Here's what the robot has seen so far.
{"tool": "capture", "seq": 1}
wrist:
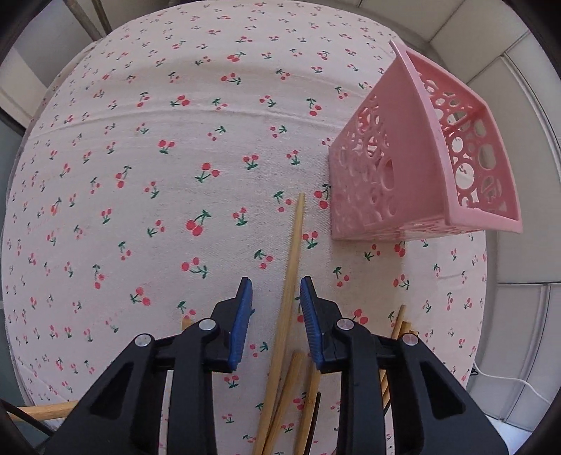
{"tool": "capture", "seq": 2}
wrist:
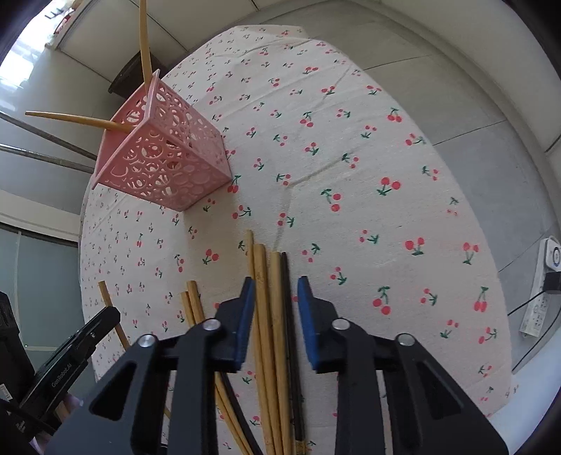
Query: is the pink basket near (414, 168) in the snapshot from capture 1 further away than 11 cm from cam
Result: no
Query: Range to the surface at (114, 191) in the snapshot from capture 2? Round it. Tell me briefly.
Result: Around 29 cm.
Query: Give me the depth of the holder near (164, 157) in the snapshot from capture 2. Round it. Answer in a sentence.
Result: That's 13 cm.
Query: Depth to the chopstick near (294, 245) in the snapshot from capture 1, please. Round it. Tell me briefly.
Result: Somewhere near 14 cm.
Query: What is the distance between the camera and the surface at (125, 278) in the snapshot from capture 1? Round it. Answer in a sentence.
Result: I'd estimate 12 cm.
